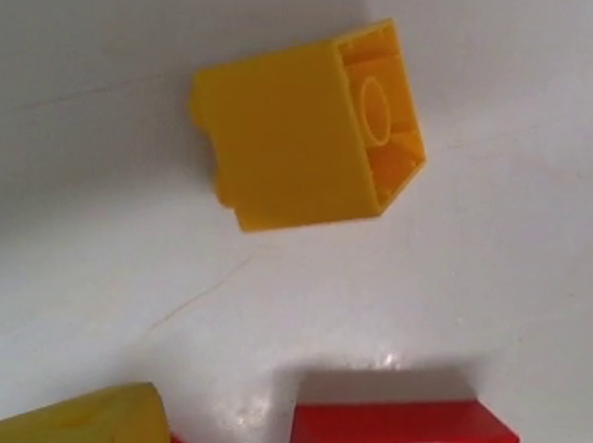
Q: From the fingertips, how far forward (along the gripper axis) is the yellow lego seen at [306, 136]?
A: The yellow lego seen at [306, 136]: 37 mm.
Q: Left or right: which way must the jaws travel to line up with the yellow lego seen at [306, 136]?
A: It's left for the yellow lego seen at [306, 136].
